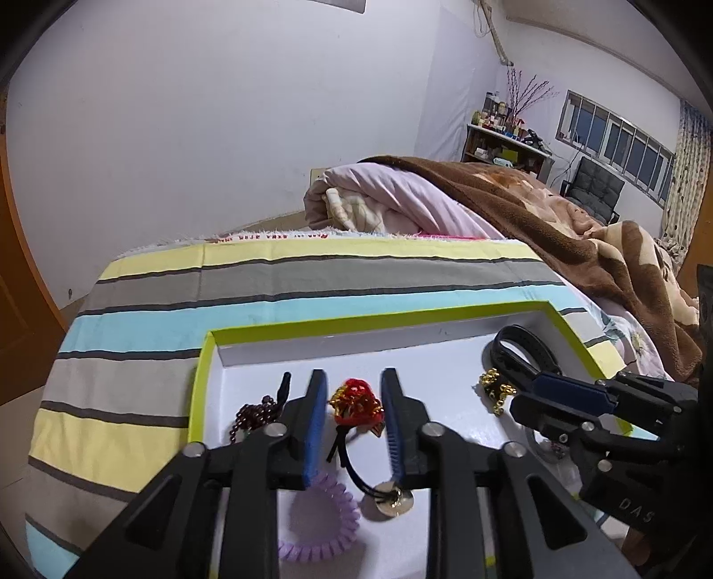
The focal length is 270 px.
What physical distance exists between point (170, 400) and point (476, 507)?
170 mm

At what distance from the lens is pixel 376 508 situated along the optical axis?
0.362ft

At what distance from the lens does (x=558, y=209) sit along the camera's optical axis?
0.784 meters

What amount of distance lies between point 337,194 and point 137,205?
2.677ft

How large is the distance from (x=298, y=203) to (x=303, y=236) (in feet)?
3.598

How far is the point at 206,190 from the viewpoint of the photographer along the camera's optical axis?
0.923 metres

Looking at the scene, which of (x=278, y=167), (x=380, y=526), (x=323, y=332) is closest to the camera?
(x=380, y=526)

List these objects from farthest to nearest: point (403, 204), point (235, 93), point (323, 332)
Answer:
point (235, 93), point (403, 204), point (323, 332)

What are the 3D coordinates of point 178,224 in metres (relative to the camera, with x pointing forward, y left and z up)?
(0.920, 0.707, 0.332)

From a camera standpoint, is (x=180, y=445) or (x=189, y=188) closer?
(x=180, y=445)

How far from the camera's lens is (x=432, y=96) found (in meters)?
1.356

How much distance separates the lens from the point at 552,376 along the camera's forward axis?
0.444 feet

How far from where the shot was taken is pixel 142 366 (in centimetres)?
14.9

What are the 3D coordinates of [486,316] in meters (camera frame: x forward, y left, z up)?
(0.198, -0.107, -0.008)

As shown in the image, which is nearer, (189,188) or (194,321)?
(194,321)

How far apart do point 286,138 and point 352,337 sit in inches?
45.61

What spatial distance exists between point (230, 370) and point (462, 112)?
2352 mm

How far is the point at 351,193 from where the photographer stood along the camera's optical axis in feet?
1.796

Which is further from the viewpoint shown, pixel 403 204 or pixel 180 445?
pixel 403 204

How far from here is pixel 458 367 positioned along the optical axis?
0.184m

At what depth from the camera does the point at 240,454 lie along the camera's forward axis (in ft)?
0.207

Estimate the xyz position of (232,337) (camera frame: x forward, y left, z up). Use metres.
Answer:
(0.152, 0.071, -0.019)

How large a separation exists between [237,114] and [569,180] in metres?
2.474
